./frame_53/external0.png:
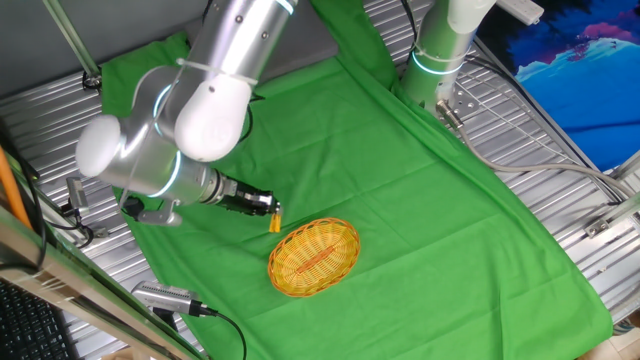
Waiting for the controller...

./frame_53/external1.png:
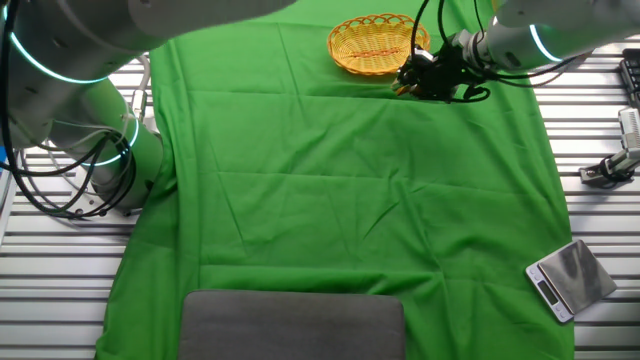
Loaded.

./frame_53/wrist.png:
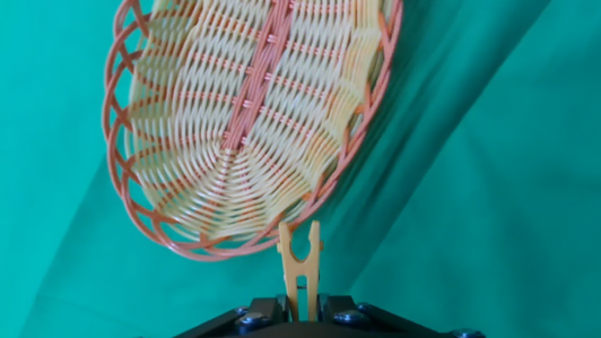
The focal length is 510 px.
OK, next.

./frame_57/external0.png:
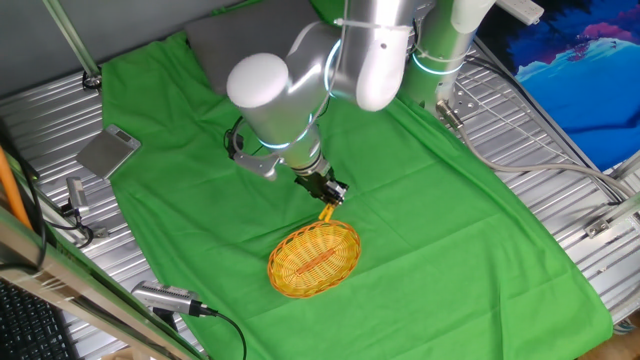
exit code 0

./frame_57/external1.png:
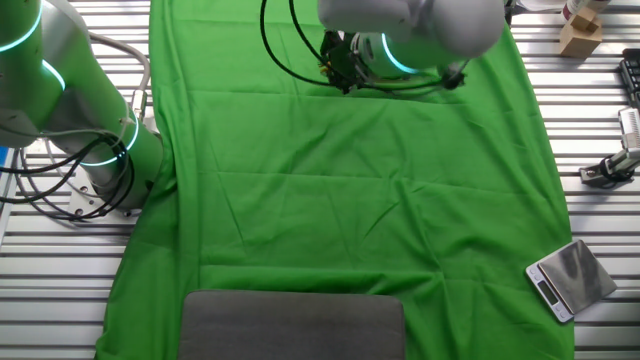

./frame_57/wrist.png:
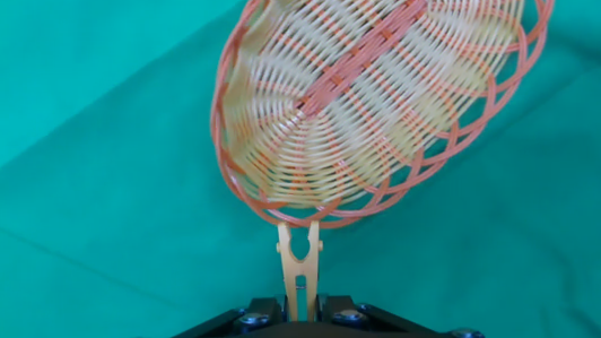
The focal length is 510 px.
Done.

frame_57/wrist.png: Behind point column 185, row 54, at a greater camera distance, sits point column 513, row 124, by 3.3 inches.
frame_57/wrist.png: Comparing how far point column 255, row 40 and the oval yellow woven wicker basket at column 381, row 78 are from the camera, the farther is the oval yellow woven wicker basket at column 381, row 78.
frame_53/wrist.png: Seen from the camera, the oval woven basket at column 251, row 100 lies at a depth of 11.9 inches.
